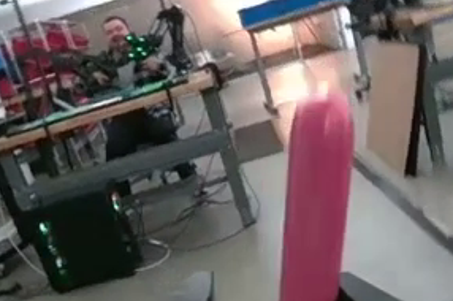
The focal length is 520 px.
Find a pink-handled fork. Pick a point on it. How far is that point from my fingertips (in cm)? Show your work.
Where the fingertips would meet: pixel (279, 288), depth ≈ 10.9 cm
Pink-handled fork: pixel (314, 255), depth ≈ 8.8 cm
Ahead = object depth − fingertip depth = 8.8 − 10.9 = -2.1 cm
Right of the fingertips ≈ 0.4 cm
Down from the fingertips ≈ -0.9 cm
Total distance = √(ahead² + right² + down²) = √((-2.1)² + 0.4² + (-0.9)²) = 2.3 cm
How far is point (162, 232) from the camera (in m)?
3.248
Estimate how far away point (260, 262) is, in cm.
247.1
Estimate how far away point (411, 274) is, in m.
1.988
